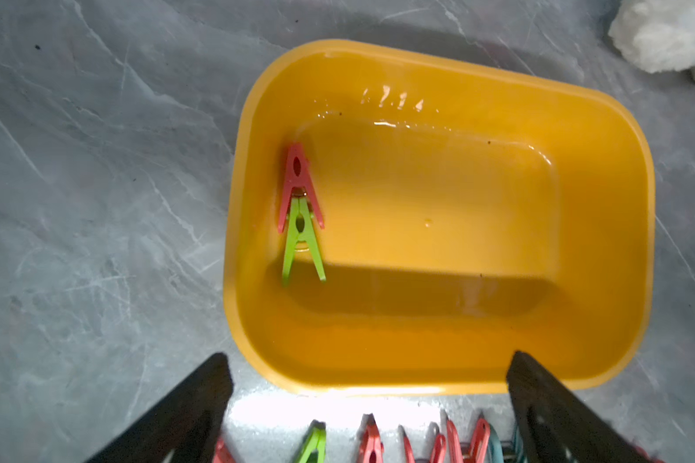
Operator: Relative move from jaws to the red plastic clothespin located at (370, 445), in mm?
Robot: left 4, down 141, forward 46
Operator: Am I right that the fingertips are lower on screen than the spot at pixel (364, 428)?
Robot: no
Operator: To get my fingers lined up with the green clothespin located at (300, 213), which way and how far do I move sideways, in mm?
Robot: left 51
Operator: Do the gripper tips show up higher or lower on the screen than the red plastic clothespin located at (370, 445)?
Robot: higher
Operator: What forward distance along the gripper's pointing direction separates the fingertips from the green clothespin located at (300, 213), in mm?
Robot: 110
